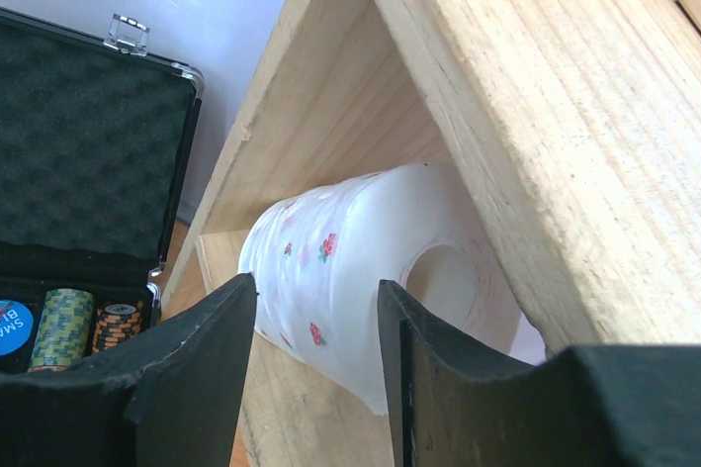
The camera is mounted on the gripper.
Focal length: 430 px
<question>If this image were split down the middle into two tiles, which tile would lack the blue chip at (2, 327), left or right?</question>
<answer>right</answer>
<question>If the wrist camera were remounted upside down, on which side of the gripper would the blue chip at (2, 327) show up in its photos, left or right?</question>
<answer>right</answer>
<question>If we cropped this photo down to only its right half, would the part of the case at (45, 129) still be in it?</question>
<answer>no</answer>
